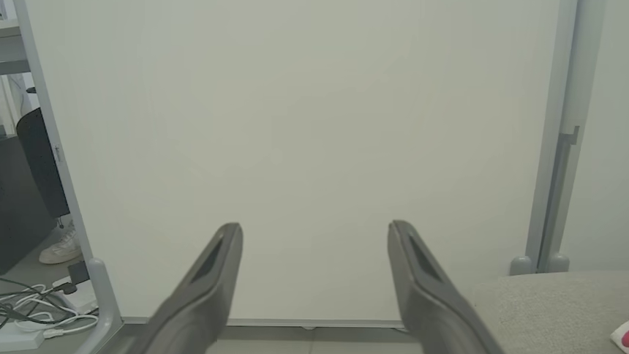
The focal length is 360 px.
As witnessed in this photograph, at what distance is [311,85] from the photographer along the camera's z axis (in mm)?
645

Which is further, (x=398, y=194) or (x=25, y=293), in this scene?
(x=25, y=293)

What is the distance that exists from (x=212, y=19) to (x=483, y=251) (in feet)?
2.248

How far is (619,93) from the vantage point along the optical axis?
0.615 metres

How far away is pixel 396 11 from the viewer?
1.948 feet

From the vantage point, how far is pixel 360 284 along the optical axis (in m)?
0.780

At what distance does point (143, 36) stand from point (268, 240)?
0.460 meters

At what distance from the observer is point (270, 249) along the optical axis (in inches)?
30.27

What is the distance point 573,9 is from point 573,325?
512 millimetres

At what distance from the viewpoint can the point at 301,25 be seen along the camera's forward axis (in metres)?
0.609

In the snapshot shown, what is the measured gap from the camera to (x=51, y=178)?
4.026 ft

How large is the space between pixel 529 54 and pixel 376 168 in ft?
1.074

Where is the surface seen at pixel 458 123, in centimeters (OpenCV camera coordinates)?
(26.1, -9.8, 65.4)

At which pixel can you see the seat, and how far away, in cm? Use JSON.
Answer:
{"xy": [545, 317], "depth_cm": 37.7}

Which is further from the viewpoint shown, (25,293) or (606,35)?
(25,293)

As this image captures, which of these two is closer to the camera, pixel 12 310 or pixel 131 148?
pixel 131 148

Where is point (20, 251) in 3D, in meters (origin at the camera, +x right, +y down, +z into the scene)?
(-1.127, 0.288, 1.328)

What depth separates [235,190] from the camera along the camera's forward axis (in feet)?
2.396
